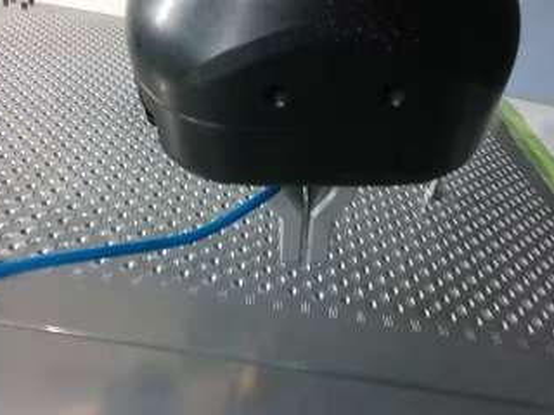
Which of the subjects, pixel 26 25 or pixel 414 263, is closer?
pixel 414 263

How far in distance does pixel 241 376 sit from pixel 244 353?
0.018 meters

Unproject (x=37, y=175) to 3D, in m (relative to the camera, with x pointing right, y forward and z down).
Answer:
(-0.206, 0.451, -0.028)

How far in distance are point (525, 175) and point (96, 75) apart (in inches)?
21.36

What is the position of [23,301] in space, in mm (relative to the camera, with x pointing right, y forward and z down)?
(-158, 325, 59)

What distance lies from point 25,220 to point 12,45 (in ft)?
1.342

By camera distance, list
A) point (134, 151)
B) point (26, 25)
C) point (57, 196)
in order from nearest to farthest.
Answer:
point (57, 196)
point (134, 151)
point (26, 25)

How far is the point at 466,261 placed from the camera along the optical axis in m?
0.458

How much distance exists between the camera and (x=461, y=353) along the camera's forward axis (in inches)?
14.15

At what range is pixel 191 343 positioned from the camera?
0.321 m

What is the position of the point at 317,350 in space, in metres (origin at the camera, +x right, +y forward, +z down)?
(0.026, 0.336, 0.092)

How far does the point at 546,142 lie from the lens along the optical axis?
30.11 inches

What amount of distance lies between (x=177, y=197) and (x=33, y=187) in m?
0.117

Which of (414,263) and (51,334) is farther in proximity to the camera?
(414,263)

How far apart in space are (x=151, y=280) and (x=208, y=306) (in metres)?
0.045

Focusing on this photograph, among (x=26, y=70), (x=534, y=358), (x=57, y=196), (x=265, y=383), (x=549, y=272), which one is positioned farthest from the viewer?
(x=26, y=70)

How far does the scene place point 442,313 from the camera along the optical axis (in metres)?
0.392

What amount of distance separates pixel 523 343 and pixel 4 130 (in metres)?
0.488

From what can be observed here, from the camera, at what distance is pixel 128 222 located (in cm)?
41.6

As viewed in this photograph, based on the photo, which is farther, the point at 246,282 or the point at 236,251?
the point at 236,251

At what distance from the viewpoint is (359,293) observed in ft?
1.303

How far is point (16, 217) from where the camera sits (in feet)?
1.298

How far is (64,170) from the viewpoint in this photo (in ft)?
1.523
